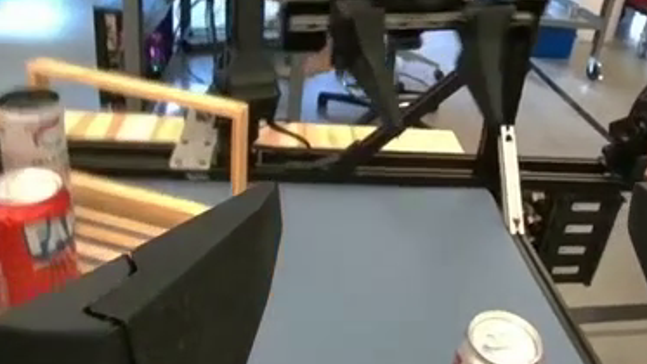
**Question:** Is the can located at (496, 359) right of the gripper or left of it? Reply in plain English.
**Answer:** To center on the can located at (496, 359), the arm must translate right.

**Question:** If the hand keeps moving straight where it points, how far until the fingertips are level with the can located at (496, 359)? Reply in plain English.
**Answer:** The can located at (496, 359) lies ahead of the gripper tips, along the gripper axis, by 19 centimeters.

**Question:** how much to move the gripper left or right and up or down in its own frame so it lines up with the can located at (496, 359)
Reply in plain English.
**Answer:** The sideways and vertical offset from the gripper's axis to the can located at (496, 359) is 5 centimeters right and 22 centimeters down.

